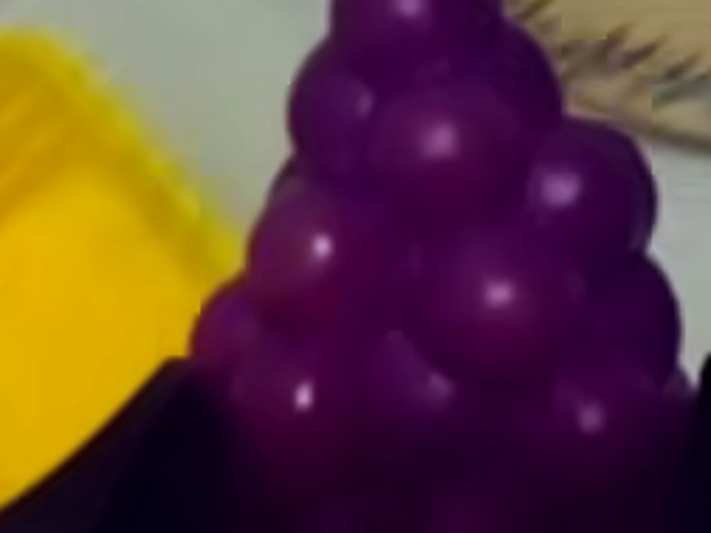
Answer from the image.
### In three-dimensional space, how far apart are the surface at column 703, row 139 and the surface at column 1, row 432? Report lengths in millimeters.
296 mm

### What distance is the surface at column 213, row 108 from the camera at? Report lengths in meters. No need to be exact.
0.41 m

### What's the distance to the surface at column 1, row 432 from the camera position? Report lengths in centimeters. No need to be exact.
43 cm

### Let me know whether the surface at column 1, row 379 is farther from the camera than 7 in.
Yes

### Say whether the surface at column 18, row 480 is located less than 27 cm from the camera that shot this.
No

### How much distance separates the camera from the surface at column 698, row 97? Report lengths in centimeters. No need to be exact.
35 cm

